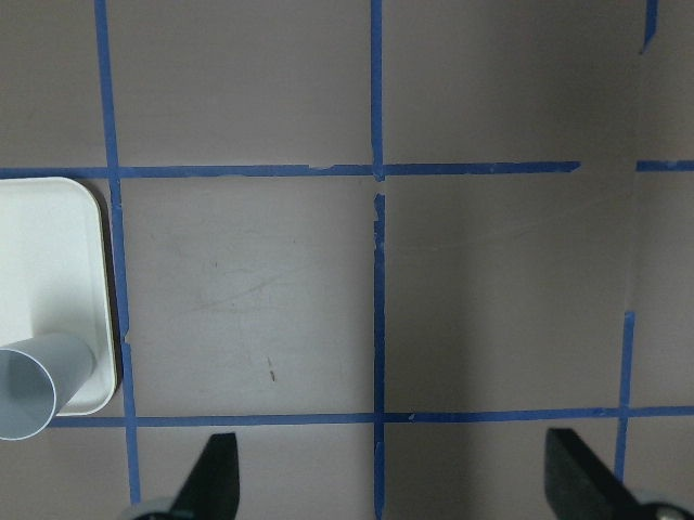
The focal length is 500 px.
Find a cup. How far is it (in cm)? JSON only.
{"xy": [45, 368], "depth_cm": 39.3}
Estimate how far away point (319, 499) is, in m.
0.503
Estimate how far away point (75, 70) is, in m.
0.444
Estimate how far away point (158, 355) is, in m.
0.481
